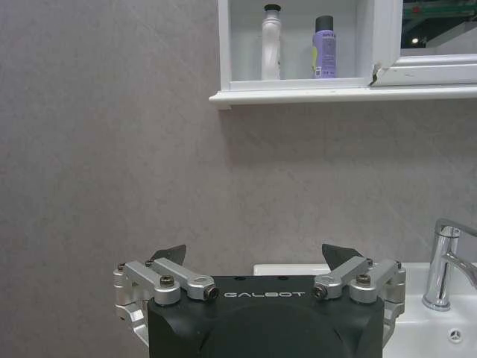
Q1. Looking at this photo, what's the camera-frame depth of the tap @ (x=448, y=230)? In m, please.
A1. 0.580 meters

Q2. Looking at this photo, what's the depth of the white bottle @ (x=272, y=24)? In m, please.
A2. 0.560 meters

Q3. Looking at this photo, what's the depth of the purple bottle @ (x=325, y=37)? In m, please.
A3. 0.555 meters

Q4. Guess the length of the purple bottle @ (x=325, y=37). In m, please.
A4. 0.119 meters

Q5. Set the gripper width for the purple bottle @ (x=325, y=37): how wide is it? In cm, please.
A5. 4.2 centimeters

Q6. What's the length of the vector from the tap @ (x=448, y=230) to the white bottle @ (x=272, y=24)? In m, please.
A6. 0.534 meters

